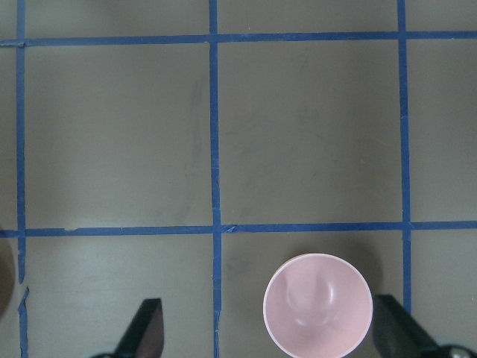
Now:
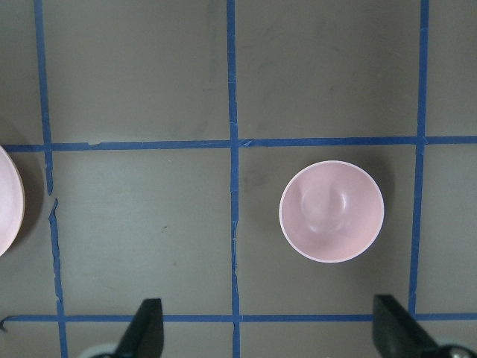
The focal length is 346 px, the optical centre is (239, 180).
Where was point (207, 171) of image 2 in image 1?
[189, 258]
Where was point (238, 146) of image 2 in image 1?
[221, 232]
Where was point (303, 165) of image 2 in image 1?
[288, 253]
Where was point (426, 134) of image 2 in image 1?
[412, 220]
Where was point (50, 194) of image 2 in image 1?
[21, 282]
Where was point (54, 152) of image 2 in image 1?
[28, 238]
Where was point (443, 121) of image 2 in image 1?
[427, 206]
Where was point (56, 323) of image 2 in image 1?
out of view
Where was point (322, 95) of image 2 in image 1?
[306, 180]
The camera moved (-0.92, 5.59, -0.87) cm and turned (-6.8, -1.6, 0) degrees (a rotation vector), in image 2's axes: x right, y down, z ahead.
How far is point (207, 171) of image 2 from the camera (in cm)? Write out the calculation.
Same point in image 1: (189, 258)
Lens distortion: small
With the camera's turn undone = (189, 258) rotated by (6.8, 1.6, 0) degrees = (200, 216)
Parallax in y = 216 - 171 = 45 px
Pixels from centre = 216 - 180 = 36 px
Depth = (focal length * move down - pixels from centre * move ahead) / parallax = (346 * 5.59 - 36 * (-0.87)) / 45 = (1934.14 - (-31.32)) / 45 = 1965.46 / 45 = 43.7 cm
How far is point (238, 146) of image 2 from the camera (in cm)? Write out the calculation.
Same point in image 1: (221, 232)
Lens distortion: small
With the camera's turn undone = (221, 232) rotated by (6.8, 1.6, 0) degrees = (231, 191)
Parallax in y = 191 - 146 = 45 px
Pixels from centre = 191 - 180 = 11 px
Depth = (focal length * move down - pixels from centre * move ahead) / parallax = (346 * 5.59 - 11 * (-0.87)) / 45 = (1934.14 - (-9.57)) / 45 = 1943.71 / 45 = 43.2 cm
